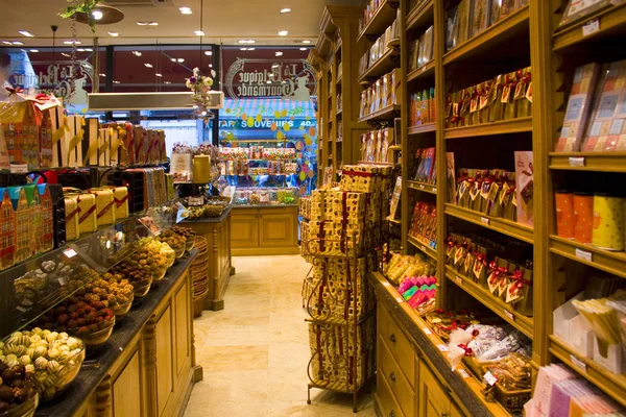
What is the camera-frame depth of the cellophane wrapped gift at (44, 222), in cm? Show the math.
Opposite edges: (44, 184), (47, 251)
Actual size parallel to the image plane: about 26.3 cm
Size in the image = sqrt((47 - 44)^2 + (251 - 184)^2) = 67 px
Focal length: about 520 px
Depth = focal length * actual size / size in the image = 520 * 26.3 / 67 = 204.1 cm
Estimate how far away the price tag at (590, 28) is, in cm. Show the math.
Opposite edges: (582, 30), (599, 24)
Actual size parallel to the image plane: about 5.0 cm
Size in the image = sqrt((599 - 582)^2 + (30 - 24)^2) = 18 px
Depth = focal length * actual size / size in the image = 520 * 5.0 / 18 = 144.4 cm
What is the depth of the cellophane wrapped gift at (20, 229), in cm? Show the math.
Opposite edges: (18, 186), (24, 260)
Actual size parallel to the image plane: about 25.9 cm
Size in the image = sqrt((24 - 18)^2 + (260 - 186)^2) = 74 px
Depth = focal length * actual size / size in the image = 520 * 25.9 / 74 = 182.0 cm
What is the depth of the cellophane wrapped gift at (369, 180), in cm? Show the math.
Opposite edges: (340, 177), (390, 179)
Actual size parallel to the image plane: about 38.1 cm
Size in the image = sqrt((390 - 340)^2 + (179 - 177)^2) = 50 px
Depth = focal length * actual size / size in the image = 520 * 38.1 / 50 = 396.2 cm
